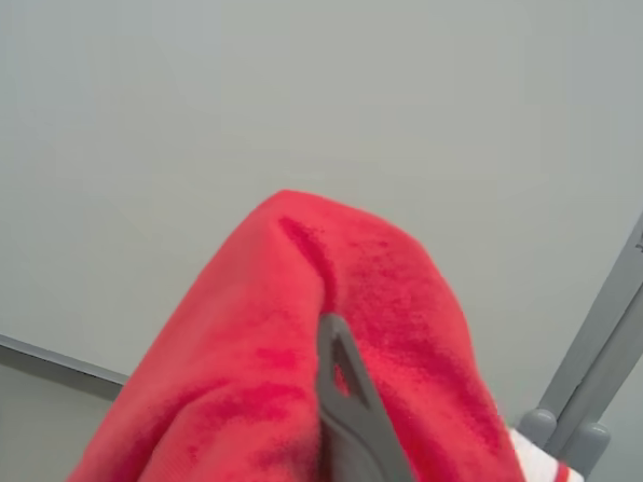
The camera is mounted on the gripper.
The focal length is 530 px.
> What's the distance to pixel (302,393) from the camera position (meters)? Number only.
0.082
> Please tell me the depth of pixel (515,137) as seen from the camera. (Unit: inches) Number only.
22.3
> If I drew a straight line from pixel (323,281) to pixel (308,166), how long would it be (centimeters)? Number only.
50.7
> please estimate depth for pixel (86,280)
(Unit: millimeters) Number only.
713
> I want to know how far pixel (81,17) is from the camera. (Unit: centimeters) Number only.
59.0
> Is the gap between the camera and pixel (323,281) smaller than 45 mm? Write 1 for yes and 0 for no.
0
